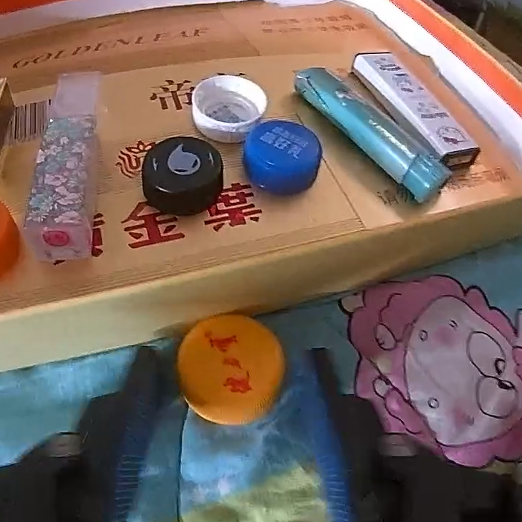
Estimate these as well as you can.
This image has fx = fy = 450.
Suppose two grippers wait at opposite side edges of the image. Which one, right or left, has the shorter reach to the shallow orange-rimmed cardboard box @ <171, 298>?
left

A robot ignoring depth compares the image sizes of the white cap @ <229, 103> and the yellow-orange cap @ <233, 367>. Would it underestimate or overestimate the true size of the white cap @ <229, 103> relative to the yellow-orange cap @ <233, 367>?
underestimate

